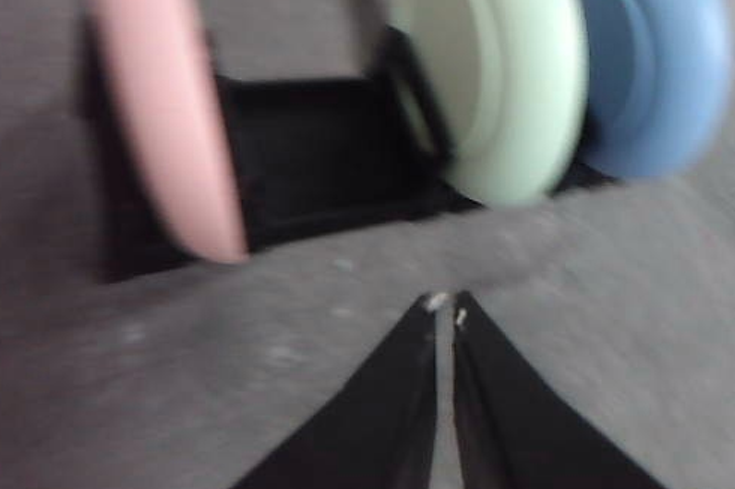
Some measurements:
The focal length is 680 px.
Which half of the picture would contain the pink plate at (155, 54), right or left, after a flip that keeps the left and right edges where they are?
left
Turning the picture 90 degrees anticlockwise into portrait, which half would hold the pink plate at (155, 54), the top or bottom?
bottom
